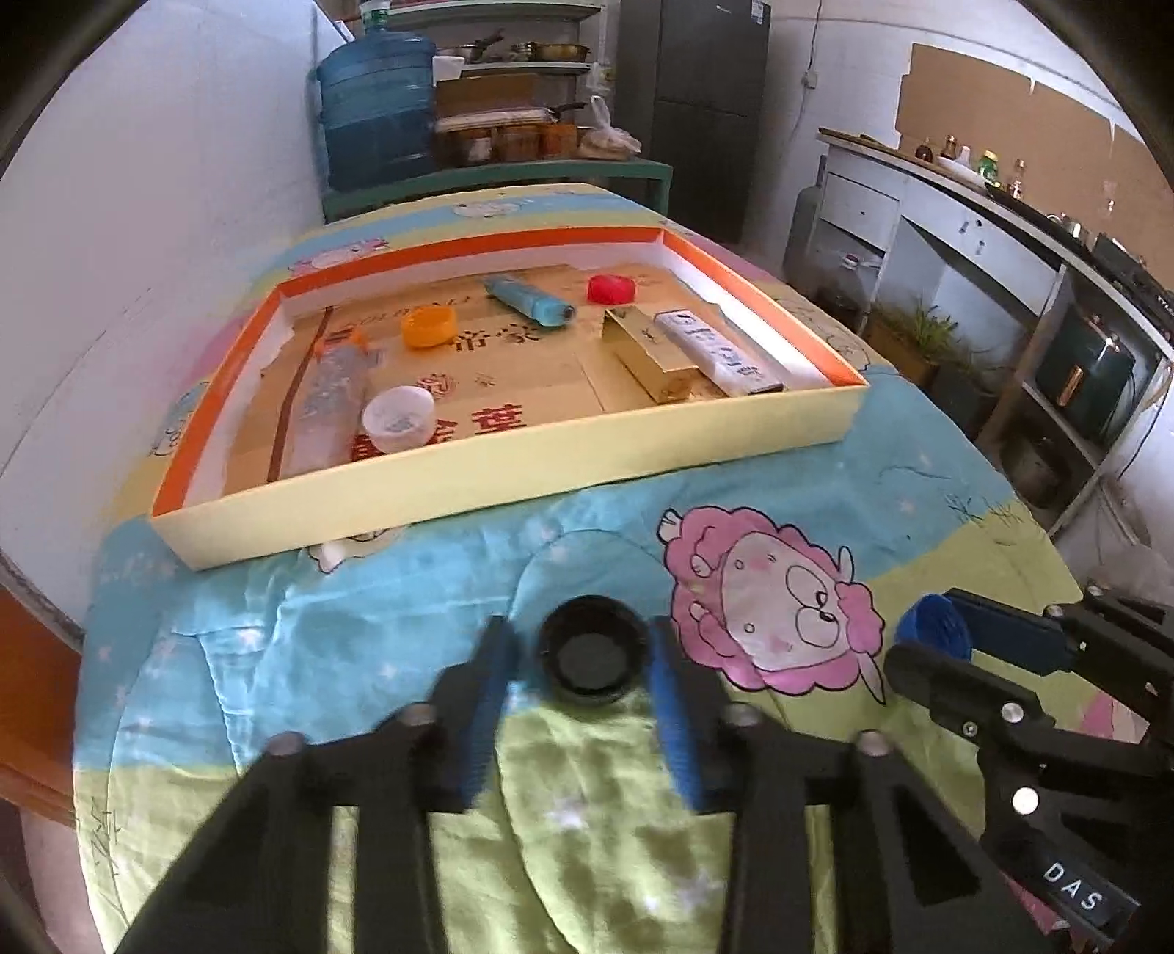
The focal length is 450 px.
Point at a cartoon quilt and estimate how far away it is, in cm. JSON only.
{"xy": [412, 610], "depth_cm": 12.9}
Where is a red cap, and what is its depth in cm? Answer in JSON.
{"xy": [611, 288], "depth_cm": 25.1}
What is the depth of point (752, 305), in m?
0.231
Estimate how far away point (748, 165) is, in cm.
160.1
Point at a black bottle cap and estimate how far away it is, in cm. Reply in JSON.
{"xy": [593, 661], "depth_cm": 11.9}
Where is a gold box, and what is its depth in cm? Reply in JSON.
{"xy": [650, 357], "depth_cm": 19.0}
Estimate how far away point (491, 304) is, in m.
0.257
